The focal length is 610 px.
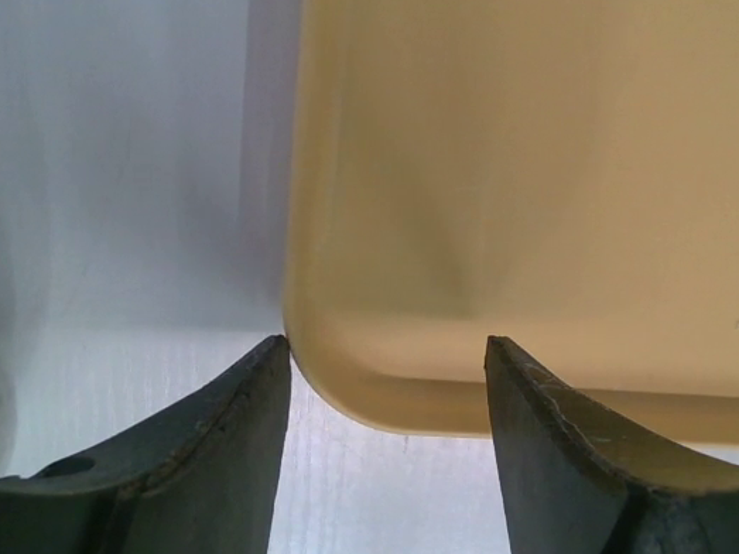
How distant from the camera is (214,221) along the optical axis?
0.495 feet

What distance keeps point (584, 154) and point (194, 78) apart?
0.096 m

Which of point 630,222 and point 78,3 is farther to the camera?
point 630,222

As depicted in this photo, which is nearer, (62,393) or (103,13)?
(103,13)

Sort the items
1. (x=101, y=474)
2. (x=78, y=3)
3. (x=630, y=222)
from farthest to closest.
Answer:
(x=630, y=222) > (x=78, y=3) > (x=101, y=474)

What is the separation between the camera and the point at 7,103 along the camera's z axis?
14.0 cm

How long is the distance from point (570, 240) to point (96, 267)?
0.395 ft

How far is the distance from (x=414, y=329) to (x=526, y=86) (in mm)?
67

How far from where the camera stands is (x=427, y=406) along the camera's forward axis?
16.8cm

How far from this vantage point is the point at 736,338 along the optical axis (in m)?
0.168

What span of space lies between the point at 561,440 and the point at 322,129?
0.304ft

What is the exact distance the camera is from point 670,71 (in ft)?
0.475

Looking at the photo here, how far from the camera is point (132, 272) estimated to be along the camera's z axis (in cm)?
15.4

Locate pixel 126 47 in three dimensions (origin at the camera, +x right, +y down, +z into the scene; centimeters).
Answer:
(-5.4, -5.1, 13.8)

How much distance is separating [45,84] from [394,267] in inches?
3.59

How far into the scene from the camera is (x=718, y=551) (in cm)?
4.8

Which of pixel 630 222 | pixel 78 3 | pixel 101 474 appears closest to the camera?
pixel 101 474

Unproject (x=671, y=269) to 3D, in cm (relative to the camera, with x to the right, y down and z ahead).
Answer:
(8.2, -0.2, 16.1)

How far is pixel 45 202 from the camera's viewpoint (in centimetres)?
14.7

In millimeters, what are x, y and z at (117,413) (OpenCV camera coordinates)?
(-67, 37, 166)

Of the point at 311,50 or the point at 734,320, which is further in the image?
the point at 734,320

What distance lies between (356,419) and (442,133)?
78 mm

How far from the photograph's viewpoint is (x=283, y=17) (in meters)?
0.137
